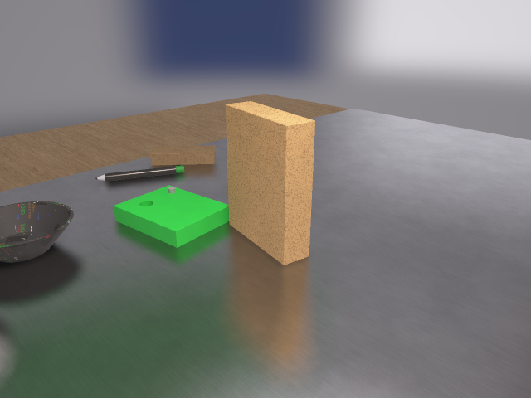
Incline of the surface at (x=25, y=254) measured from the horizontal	48 deg
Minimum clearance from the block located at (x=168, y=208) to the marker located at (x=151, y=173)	4.0 inches
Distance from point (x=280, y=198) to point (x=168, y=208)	7.0 inches
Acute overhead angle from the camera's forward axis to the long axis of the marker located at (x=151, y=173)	70 deg
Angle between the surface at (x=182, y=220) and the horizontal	0 deg
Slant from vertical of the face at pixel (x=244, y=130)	0 deg
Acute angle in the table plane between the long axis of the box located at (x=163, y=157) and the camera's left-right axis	4 deg
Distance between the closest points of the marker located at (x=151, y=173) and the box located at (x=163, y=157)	1.3 inches
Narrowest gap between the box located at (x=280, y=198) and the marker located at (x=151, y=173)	8.4 inches
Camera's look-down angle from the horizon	23 deg
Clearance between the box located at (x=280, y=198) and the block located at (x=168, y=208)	0.3 inches
